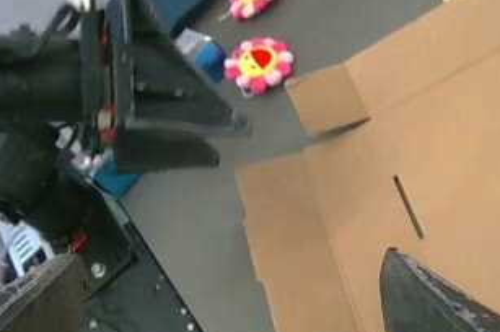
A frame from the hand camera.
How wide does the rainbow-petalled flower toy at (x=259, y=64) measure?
about 64 mm

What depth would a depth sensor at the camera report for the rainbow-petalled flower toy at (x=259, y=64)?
about 627 mm

